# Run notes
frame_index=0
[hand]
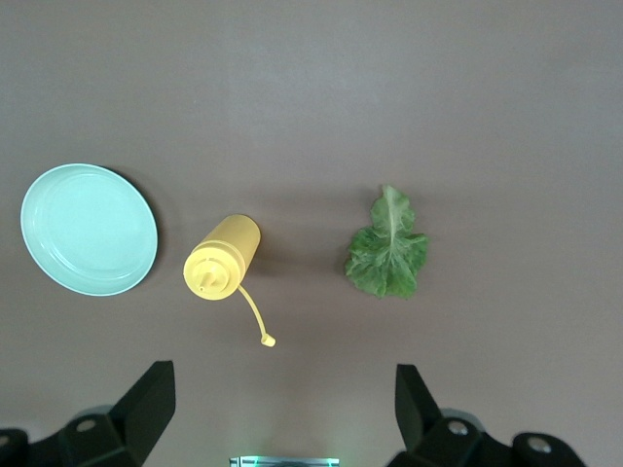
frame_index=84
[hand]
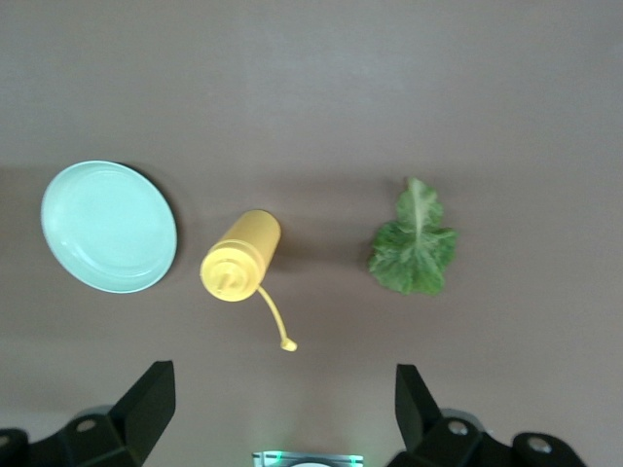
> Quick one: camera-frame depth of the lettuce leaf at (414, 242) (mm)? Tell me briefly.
Roughly 517 mm.
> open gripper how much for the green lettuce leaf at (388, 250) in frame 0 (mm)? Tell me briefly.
Maybe 109 mm.
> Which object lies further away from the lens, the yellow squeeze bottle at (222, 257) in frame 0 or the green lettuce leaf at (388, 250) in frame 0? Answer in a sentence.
The green lettuce leaf lies farther out.
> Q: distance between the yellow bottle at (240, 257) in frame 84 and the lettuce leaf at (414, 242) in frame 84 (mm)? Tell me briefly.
Straight line: 249 mm.
